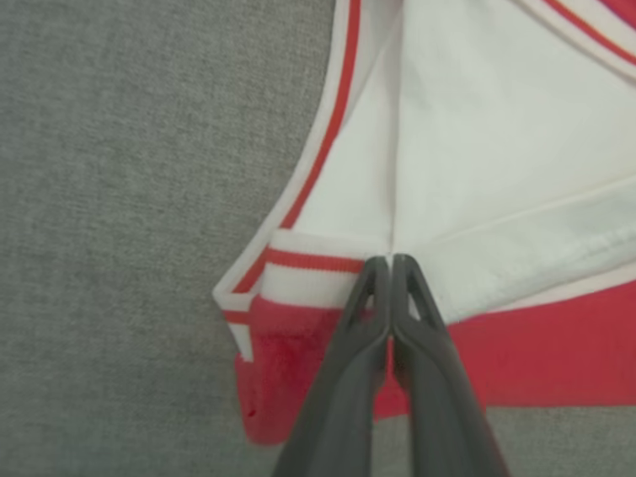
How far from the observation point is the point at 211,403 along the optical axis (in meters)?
0.118

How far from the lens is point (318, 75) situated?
0.128 m

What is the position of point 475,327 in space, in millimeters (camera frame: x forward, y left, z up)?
(121, -49, -28)

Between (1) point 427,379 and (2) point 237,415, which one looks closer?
(1) point 427,379

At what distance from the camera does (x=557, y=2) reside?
0.116m

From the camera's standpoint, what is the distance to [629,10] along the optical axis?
0.392 feet

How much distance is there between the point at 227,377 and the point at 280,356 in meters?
0.020

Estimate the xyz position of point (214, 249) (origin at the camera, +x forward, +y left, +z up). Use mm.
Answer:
(118, 28, -3)

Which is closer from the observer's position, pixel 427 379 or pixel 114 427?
pixel 427 379

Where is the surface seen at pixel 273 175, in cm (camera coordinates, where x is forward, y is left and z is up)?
(12.2, 1.2, 1.8)

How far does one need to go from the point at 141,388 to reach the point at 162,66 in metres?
0.088

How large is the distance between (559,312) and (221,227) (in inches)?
4.38

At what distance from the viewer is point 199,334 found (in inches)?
4.61

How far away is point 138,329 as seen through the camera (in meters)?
0.115

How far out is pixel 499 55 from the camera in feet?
0.391

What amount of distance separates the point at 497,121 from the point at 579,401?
10.0 centimetres

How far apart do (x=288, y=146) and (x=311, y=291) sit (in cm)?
4.6

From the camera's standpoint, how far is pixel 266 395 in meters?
0.111

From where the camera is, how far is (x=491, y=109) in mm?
120
